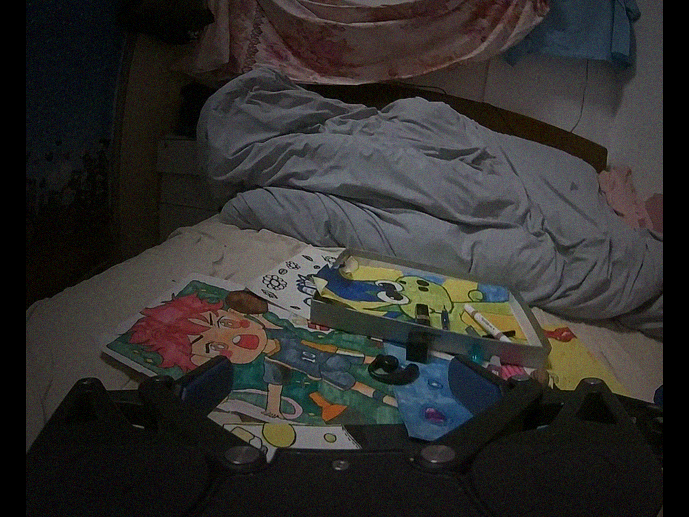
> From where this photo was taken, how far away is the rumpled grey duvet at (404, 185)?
approx. 70.3 cm
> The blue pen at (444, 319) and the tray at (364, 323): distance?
approx. 13.8 cm
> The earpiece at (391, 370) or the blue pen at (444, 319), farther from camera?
the blue pen
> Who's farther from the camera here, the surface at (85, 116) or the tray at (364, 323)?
the surface at (85, 116)
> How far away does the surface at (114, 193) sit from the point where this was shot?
approx. 93.9 cm
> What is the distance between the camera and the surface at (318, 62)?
approx. 116.9 cm
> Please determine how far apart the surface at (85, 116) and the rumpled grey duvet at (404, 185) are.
approx. 91.7 cm
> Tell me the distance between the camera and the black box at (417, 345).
approx. 39.2 cm
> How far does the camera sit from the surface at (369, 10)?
approx. 99.2 cm
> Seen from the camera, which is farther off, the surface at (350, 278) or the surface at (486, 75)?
the surface at (486, 75)
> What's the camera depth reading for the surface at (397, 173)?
approx. 70.9 cm
